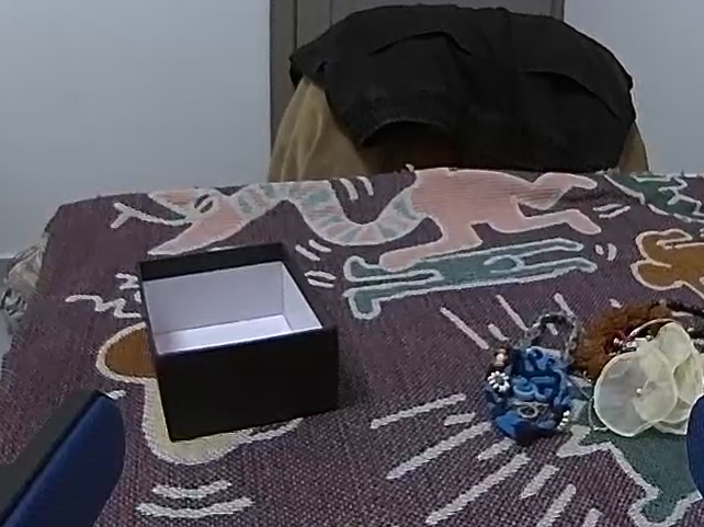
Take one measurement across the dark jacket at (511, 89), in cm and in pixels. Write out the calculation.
Real size ~ 49.1 cm
Edge pixels: (292, 73), (631, 98)
Size in the image = sqrt((631 - 292)**2 + (98 - 73)**2) = 340 px
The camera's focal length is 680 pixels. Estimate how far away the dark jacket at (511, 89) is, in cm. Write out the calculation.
Depth = focal length * real size / size in the image = 680 * 49.1 / 340 = 98.2 cm
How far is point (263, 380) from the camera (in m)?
0.36
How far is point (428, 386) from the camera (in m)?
0.42
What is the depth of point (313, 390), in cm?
37.9
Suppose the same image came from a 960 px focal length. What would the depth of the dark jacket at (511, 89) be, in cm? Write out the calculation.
Depth = focal length * real size / size in the image = 960 * 49.1 / 340 = 138.6 cm
